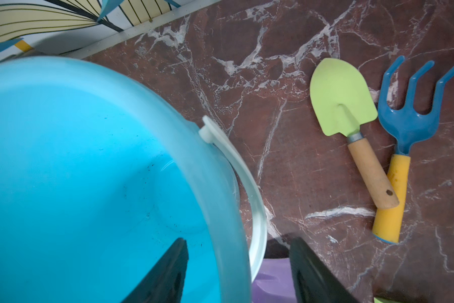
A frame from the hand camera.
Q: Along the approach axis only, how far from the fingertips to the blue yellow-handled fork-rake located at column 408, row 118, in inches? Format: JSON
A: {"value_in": 6.0}
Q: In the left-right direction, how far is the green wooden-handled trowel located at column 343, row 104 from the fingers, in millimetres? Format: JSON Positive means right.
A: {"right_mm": 141}
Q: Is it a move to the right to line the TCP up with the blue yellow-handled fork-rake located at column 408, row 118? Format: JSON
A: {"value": true}
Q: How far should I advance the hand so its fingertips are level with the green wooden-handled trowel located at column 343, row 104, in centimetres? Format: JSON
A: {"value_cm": 17.0}
